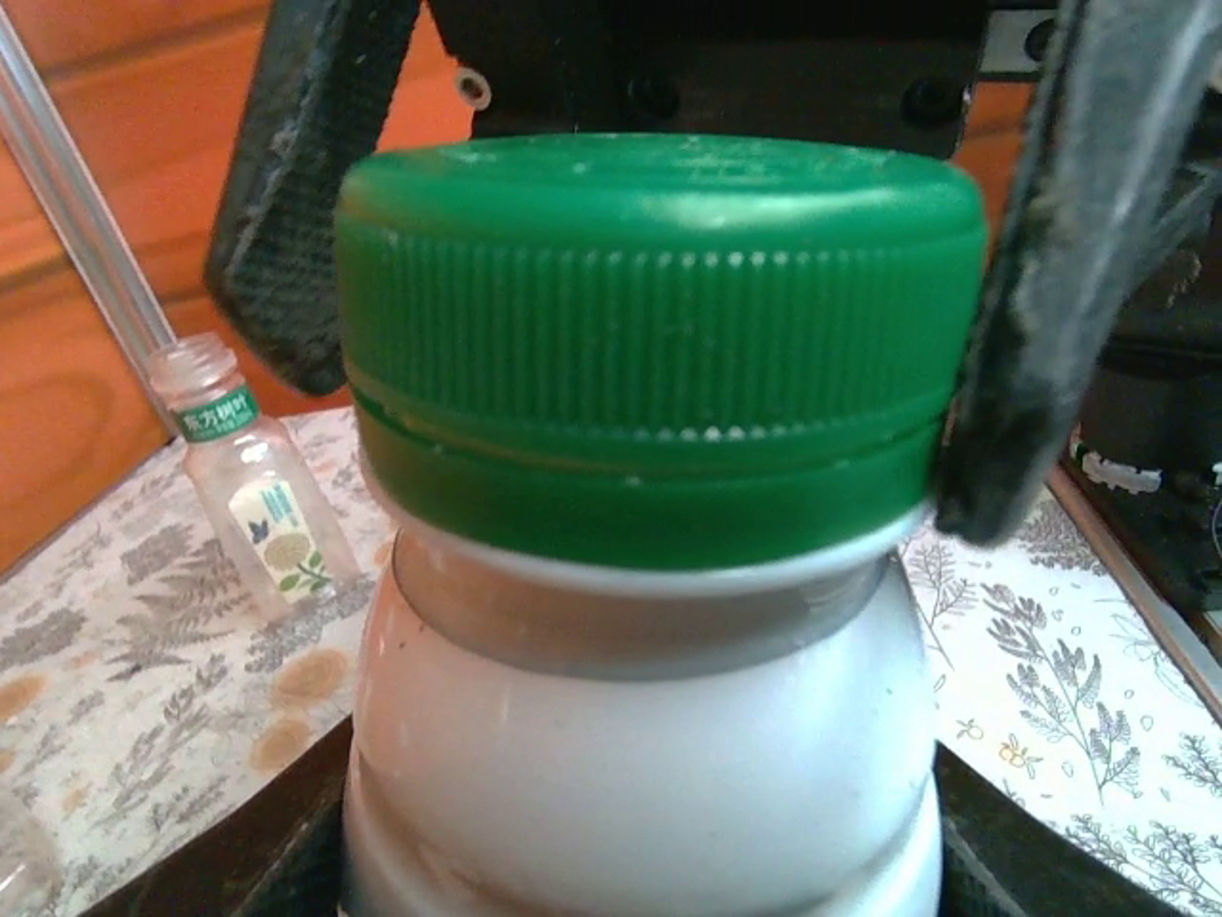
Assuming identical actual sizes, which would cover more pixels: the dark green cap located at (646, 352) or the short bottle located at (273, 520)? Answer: The dark green cap
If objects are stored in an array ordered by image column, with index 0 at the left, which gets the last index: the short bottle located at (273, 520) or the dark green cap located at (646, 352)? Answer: The dark green cap
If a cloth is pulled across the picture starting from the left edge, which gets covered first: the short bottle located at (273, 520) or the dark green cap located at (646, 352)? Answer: The short bottle
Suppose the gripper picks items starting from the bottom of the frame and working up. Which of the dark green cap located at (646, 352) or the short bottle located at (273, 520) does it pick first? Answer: The short bottle
